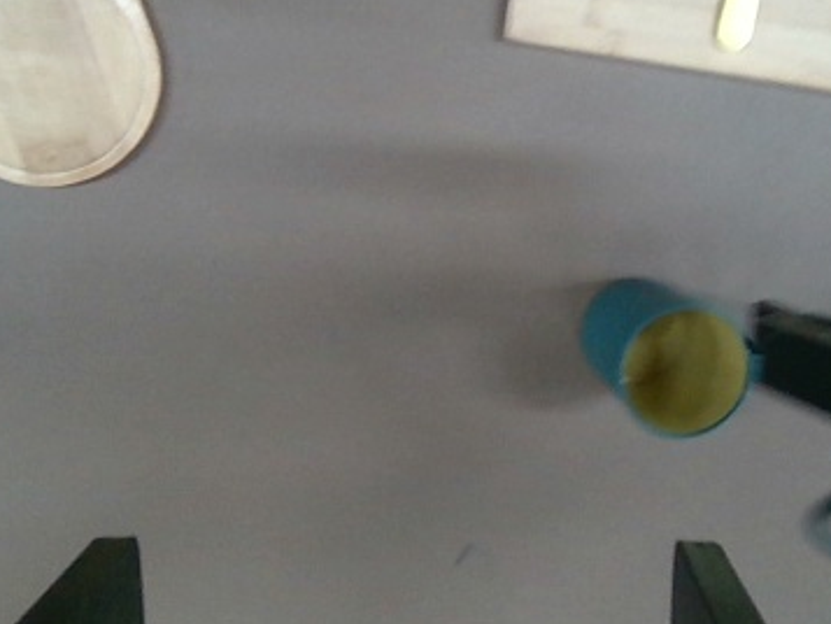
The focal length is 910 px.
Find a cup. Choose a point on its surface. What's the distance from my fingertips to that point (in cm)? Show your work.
Where the fingertips would meet: at (406, 593), depth ≈ 16.4 cm
Cup: at (671, 357), depth ≈ 59.8 cm
Ahead = object depth - fingertip depth = 59.8 - 16.4 = 43.4 cm
Right of the fingertips ≈ 14.8 cm
Down from the fingertips ≈ 0.7 cm
Total distance = √(ahead² + right² + down²) = √(43.4² + 14.8² + 0.7²) = 45.9 cm
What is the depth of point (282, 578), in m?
0.619
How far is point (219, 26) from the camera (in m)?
0.552
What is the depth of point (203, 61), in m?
0.554
